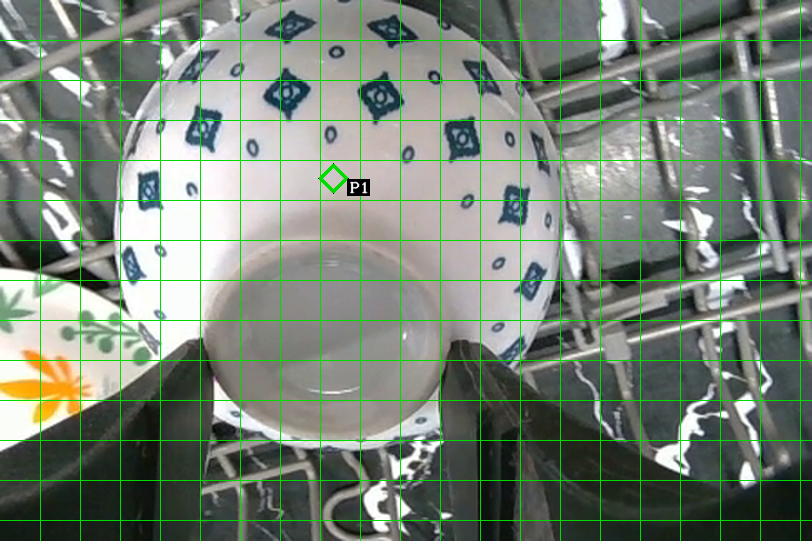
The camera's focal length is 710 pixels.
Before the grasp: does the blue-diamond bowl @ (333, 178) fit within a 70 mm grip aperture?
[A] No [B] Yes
A
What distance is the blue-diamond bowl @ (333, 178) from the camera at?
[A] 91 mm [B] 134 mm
B
